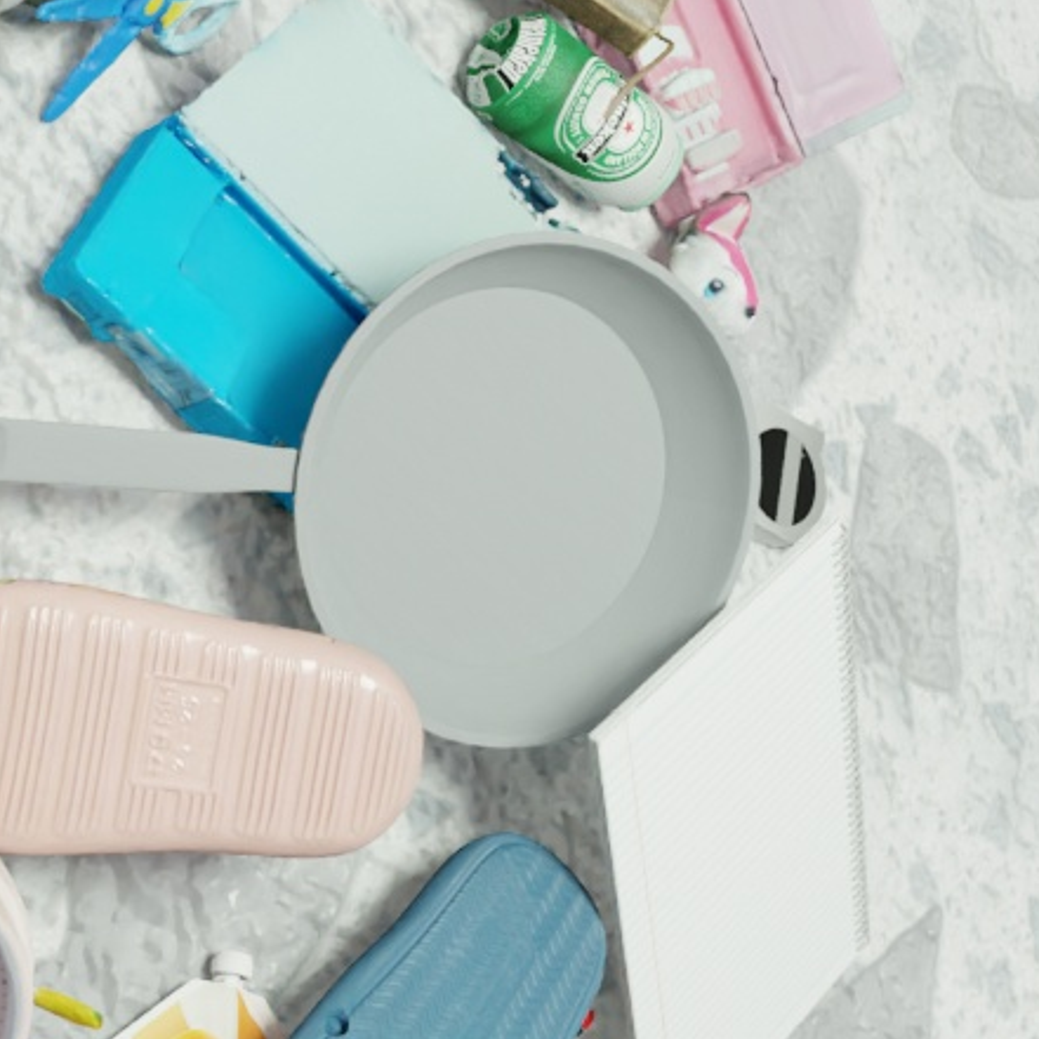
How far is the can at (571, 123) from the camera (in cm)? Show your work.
Edge pixels: (482, 34), (661, 198)
Actual size ≈ 10.8 cm
Apparent size = √((661 - 482)² + (198 - 34)²) = 243 px
Focal length ≈ 2160 px
Depth = focal length · actual size / apparent size = 2160 · 10.8 / 243 = 96.0 cm
